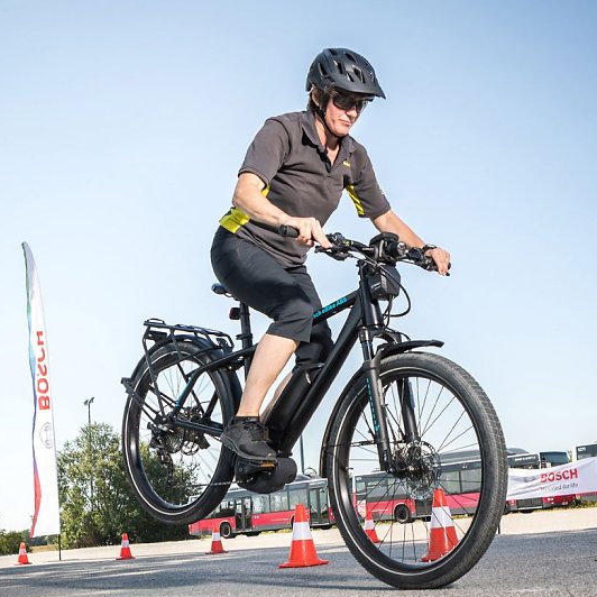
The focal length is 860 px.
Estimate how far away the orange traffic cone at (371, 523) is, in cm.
449.6
